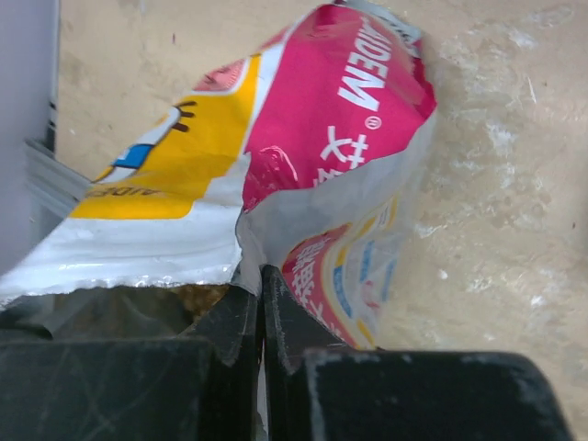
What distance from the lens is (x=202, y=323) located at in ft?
0.29

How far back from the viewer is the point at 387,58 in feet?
0.84

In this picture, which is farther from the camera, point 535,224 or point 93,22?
point 93,22

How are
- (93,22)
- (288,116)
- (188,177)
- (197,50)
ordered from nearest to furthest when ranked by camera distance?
(188,177)
(288,116)
(197,50)
(93,22)

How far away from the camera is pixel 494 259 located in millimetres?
363

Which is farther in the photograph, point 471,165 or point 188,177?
point 471,165

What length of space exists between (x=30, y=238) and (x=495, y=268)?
741mm

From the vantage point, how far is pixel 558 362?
0.36m

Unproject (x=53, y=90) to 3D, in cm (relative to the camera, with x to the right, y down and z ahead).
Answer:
(-37.7, -20.4, 59.7)

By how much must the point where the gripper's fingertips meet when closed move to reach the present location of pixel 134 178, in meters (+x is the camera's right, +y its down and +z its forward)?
(-0.054, -0.046, 0.015)

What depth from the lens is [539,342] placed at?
0.36 m

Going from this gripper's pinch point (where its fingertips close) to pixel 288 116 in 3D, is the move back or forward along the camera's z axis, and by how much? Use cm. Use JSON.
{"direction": "forward", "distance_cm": 6.4}

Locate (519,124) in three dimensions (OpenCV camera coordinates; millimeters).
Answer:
(178, -76, 329)

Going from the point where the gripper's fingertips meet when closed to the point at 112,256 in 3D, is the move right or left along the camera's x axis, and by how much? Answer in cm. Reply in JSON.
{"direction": "left", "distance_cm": 4.3}

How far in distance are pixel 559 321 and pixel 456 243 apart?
0.341ft

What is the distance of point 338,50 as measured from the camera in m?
0.24

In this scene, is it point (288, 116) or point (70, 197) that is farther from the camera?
point (70, 197)

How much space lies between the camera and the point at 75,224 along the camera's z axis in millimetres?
130

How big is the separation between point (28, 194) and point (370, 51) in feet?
2.14

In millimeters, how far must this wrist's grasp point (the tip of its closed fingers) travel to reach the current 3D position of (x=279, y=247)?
20

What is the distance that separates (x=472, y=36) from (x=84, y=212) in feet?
1.06

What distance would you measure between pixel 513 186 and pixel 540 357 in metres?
0.16

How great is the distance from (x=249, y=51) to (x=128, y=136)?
217mm

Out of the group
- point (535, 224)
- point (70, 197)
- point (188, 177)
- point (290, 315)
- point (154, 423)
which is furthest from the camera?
point (70, 197)

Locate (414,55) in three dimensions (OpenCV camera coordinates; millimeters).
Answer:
(94, -129, 320)

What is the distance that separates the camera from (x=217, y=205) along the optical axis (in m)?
0.13

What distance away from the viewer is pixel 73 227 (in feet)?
0.42
